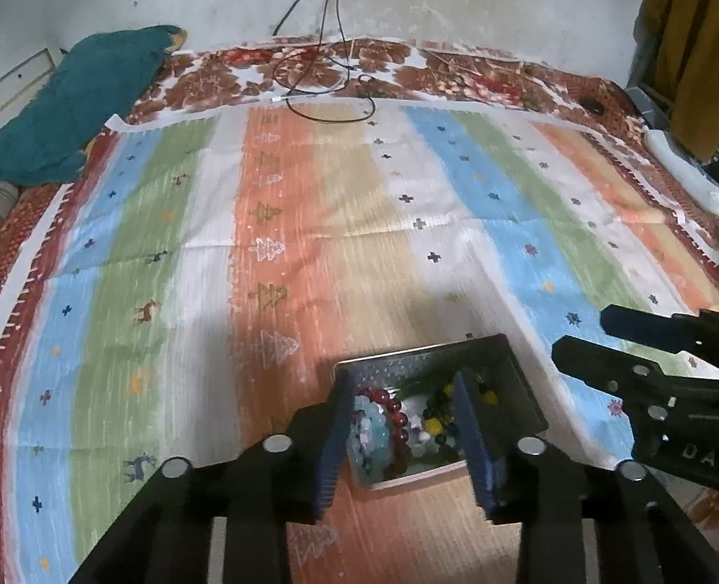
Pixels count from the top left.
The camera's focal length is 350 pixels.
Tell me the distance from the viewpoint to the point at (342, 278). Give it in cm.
I'd estimate 36.8cm.

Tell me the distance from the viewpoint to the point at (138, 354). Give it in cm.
I'd estimate 28.8cm.

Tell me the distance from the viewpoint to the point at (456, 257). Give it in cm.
I'd estimate 39.8cm.

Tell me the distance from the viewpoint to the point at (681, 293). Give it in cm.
I'd estimate 39.6cm.

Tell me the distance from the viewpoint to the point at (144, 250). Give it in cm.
I'd estimate 37.2cm.

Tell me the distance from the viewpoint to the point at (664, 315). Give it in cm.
I'd estimate 36.4cm.

